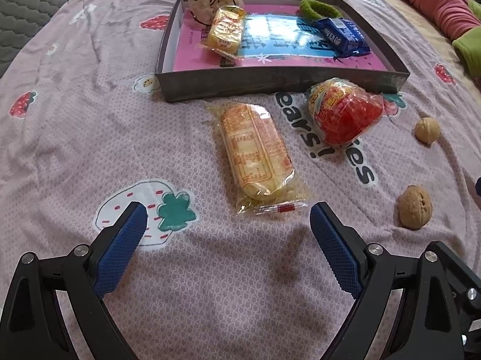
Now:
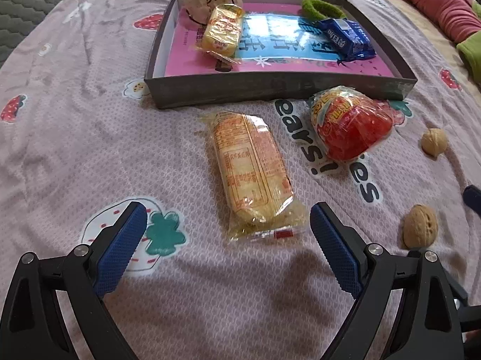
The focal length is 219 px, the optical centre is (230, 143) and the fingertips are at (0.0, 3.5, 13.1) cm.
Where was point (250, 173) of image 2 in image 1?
[254, 153]
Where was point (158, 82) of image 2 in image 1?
[168, 76]
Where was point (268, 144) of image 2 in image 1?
[270, 129]
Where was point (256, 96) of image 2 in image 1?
[258, 89]
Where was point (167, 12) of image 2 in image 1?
[172, 13]
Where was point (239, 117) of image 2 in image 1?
[243, 106]
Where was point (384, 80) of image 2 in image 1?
[377, 74]
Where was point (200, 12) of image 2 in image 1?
[204, 13]
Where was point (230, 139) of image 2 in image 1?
[236, 124]
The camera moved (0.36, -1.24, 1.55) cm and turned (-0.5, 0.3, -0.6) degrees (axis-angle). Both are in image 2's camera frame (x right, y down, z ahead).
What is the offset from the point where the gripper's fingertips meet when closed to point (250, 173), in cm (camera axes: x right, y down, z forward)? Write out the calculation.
In image 1: (254, 153)
Lens distortion: small
With the camera's turn undone = (254, 153) rotated by (0.5, -0.3, 0.6) degrees = (253, 151)
Parallax in y = 151 - 173 = -22 px
Pixels from centre = 151 - 143 = 8 px
Depth = (focal length * move down - pixels from centre * move ahead) / parallax = (219 * (-1.24) - 8 * 1.55) / (-22) = (-271.56 - 12.4) / (-22) = -283.96 / (-22) = 12.9 cm
Right of the camera = (x - centre x) * depth / focal length = (250 - 230) * 12.9 / 219 = 1.2 cm
Down from the camera = (y - centre y) * depth / focal length = (173 - 143) * 12.9 / 219 = 1.8 cm
From the fingertips = (right, down, depth) - fingertips = (1.2, 1.8, 12.9) - (0.0, 3.5, 13.1) = (1.2, -1.7, -0.2) cm
Would the fingertips close on that exact spot? maybe
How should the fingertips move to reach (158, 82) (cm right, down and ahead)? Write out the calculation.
In image 1: (168, 76)
Lens distortion: small
With the camera's turn undone = (168, 76) rotated by (0.5, -0.3, 0.6) degrees = (167, 73)
Parallax in x = 167 - 158 = 9 px, too small to triangulate
Estimated depth ≈ 17.4 cm
Right of the camera ≈ -6.1 cm
Down from the camera ≈ -5.2 cm
From the fingertips = (right, down, depth) - fingertips = (-6.1, -5.2, 17.4) - (0.0, 3.5, 13.1) = (-6.1, -8.7, 4.3) cm
Would the fingertips close on that exact spot? no
